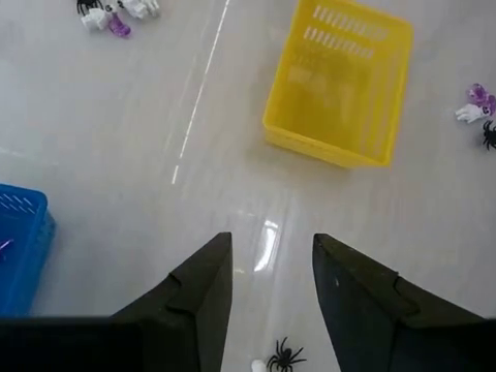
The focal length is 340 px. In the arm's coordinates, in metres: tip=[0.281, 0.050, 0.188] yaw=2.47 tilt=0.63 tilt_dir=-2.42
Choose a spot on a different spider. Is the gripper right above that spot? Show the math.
Different spider: pixel (284, 358)
Where the gripper would land: (228, 270)
Error right in the image ≈ 0.049 m
Error up in the image ≈ -0.072 m
Image right, in the arm's axes = (cos(yaw), sin(yaw)) = (cos(2.47), sin(2.47)) = (-0.783, 0.622)
Image up, in the arm's axes = (-sin(yaw), cos(yaw)) = (-0.622, -0.783)
Move = error right × image right + error up × image up = 0.049 × (-0.783, 0.622) + (-0.072) × (-0.622, -0.783) = (0.006, 0.087) m
New position = tip + move = (0.281, 0.050) + (0.006, 0.087) = (0.287, 0.137) m
Length of the move = √(0.006² + 0.087²) = 0.087 m
Lined up (within 0.02 m)? 0.087 ≥ 0.02, so no
